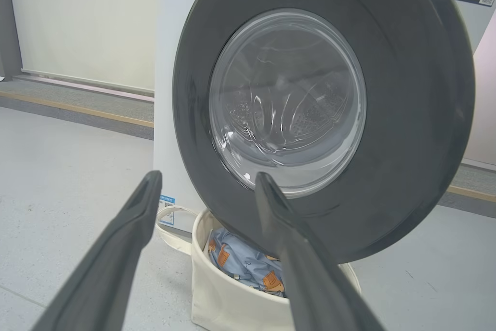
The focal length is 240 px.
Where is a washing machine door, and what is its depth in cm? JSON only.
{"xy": [414, 129], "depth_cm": 24.1}
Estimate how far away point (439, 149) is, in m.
0.22
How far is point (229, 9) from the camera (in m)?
0.44
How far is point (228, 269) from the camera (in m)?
0.49
